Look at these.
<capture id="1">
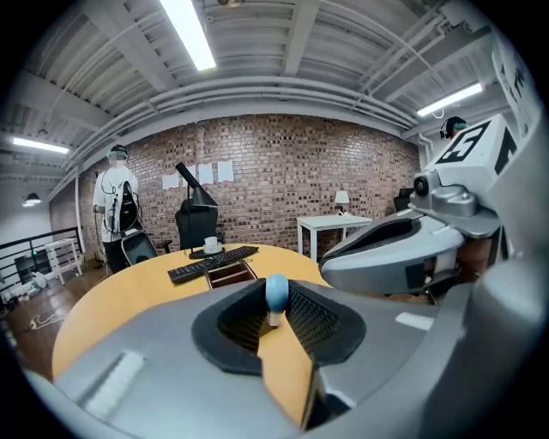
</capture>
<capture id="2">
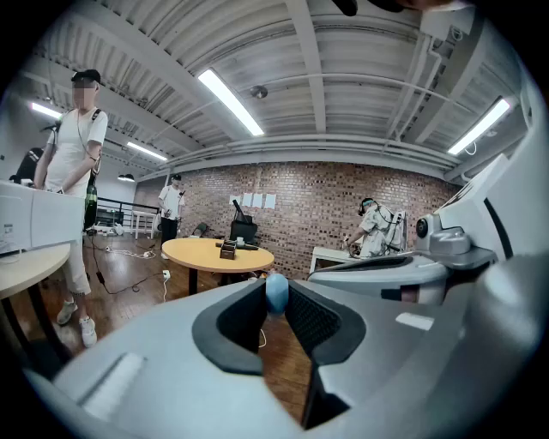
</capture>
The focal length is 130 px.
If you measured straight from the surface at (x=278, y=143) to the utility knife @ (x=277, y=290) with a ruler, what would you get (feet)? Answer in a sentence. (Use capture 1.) The segment joining the surface at (x=278, y=143) and the utility knife @ (x=277, y=290) has a length of 6.6 feet.
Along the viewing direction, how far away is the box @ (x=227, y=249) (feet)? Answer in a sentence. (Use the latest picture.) The estimated depth of the box @ (x=227, y=249) from the camera is 3.1 feet.
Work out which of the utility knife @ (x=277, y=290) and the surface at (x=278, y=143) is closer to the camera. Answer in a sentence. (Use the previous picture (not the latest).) Depth-wise, of the utility knife @ (x=277, y=290) and the surface at (x=278, y=143), the nearer is the utility knife @ (x=277, y=290).
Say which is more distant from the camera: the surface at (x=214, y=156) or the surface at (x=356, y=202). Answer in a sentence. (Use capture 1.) Depth comparison of the surface at (x=214, y=156) and the surface at (x=356, y=202): the farther is the surface at (x=356, y=202).
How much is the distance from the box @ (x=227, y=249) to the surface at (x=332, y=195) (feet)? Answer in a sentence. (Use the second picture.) From the box @ (x=227, y=249) to the surface at (x=332, y=195) it is 6.7 feet.
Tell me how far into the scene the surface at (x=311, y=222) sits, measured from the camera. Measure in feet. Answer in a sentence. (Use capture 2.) The distance between the camera and the surface at (x=311, y=222) comes out to 7.6 feet.
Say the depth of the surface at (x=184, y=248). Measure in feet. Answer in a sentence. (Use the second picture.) Judging by eye, the surface at (x=184, y=248) is 3.0 feet from the camera.
